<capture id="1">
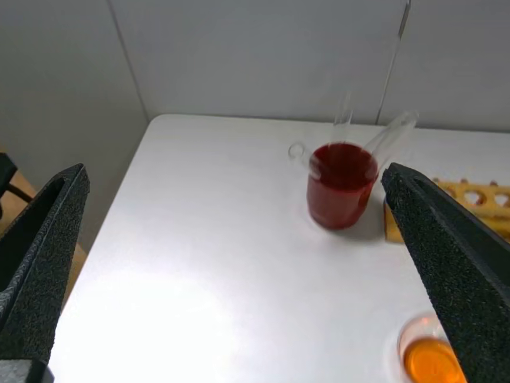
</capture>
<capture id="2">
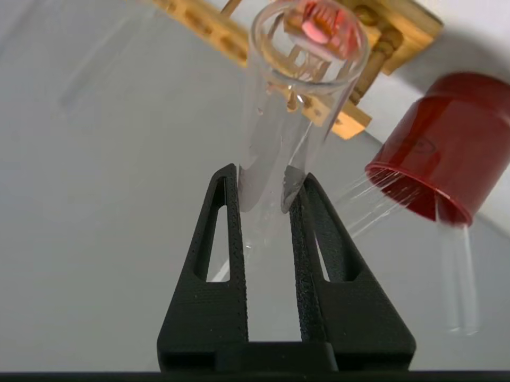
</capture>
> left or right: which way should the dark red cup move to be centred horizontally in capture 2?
left
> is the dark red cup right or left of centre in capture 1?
right
